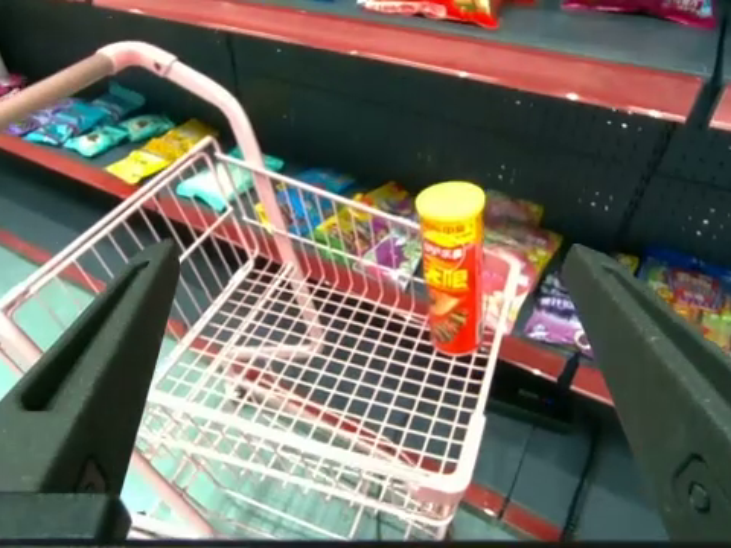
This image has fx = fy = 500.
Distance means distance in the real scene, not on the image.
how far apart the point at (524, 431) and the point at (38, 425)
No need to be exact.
The segment joining the point at (524, 431) and the point at (38, 425) has a length of 112 centimetres.
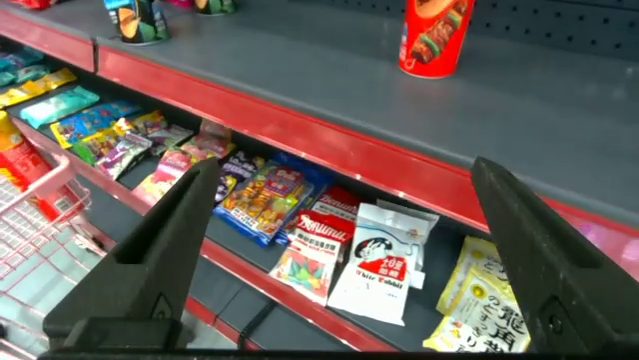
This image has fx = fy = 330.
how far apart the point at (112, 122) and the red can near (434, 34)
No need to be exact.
The segment joining the point at (112, 122) and the red can near (434, 34) has a length of 103 centimetres.
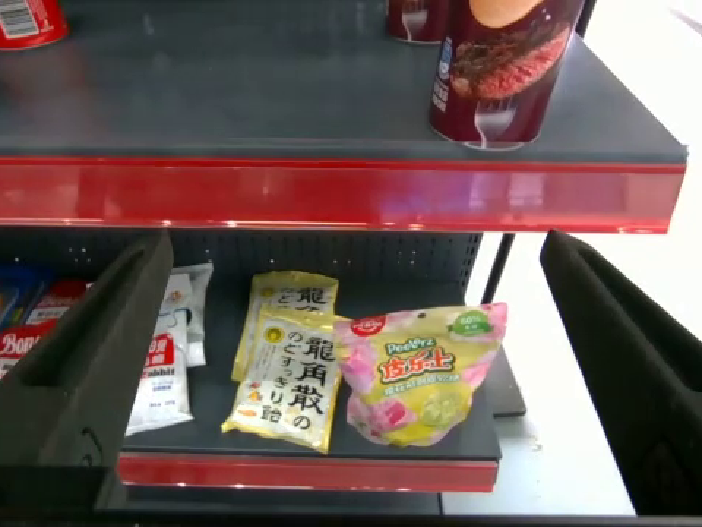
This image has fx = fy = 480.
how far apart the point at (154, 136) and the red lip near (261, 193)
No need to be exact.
The segment joining the point at (154, 136) and the red lip near (261, 193) has a length of 7 centimetres.
